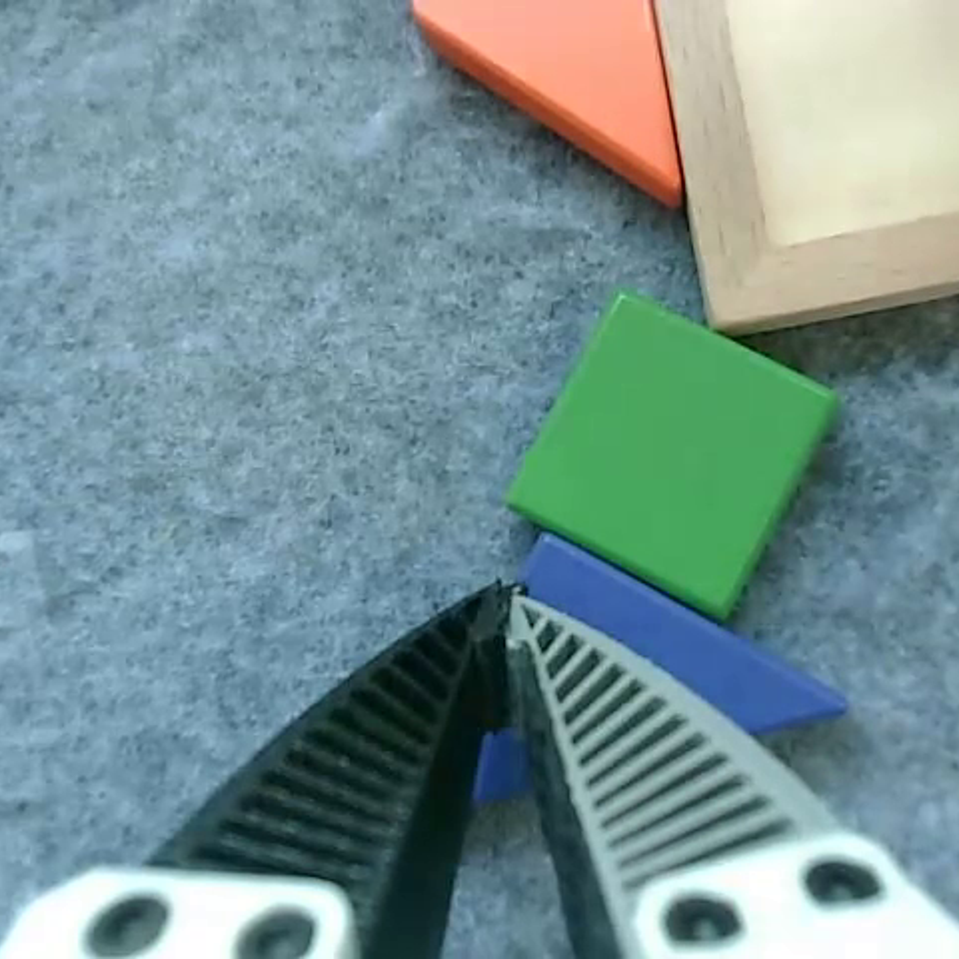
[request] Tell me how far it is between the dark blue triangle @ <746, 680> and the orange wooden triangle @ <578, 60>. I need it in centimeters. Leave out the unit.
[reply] 9.1
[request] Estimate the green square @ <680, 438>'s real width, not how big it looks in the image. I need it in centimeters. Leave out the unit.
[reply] 3.5
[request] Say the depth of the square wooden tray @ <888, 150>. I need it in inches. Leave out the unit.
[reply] 5.2
